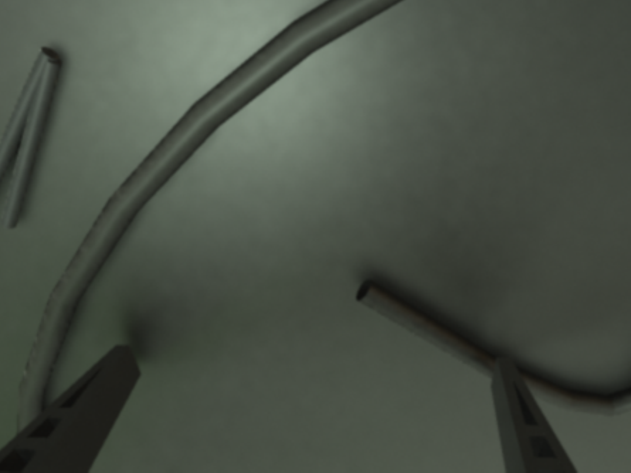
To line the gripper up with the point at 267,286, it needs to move 1.2 cm left.
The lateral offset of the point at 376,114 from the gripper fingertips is 1.9 cm right.
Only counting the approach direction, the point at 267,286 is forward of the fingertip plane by 0.6 cm.
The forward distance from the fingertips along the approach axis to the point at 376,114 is 0.7 cm.
